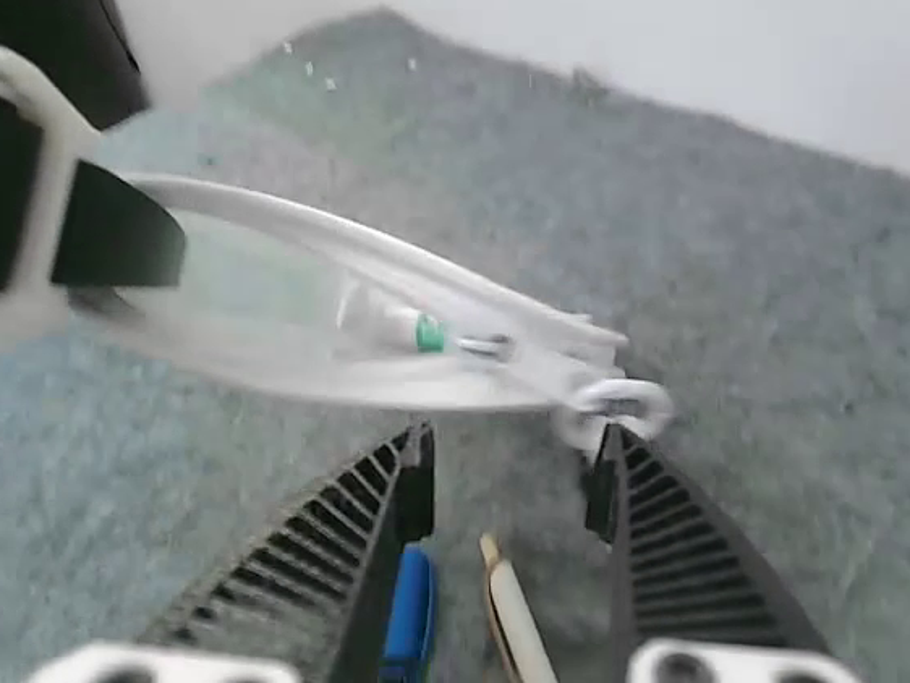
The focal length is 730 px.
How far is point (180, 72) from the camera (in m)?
1.015
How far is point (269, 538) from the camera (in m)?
0.093
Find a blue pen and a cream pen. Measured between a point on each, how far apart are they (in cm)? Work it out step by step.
Blue pen: at (405, 610), depth ≈ 25.4 cm
Cream pen: at (514, 615), depth ≈ 24.8 cm
Gap across the image ≈ 3.8 cm
Depth gap = 25.4 − 24.8 = 0.6 cm
Total distance = √(gap across the image² + depth gap²) = √(3.8² + 0.6²) = 3.8 cm
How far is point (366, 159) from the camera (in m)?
0.480
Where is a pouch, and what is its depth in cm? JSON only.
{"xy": [290, 313], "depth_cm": 18.7}
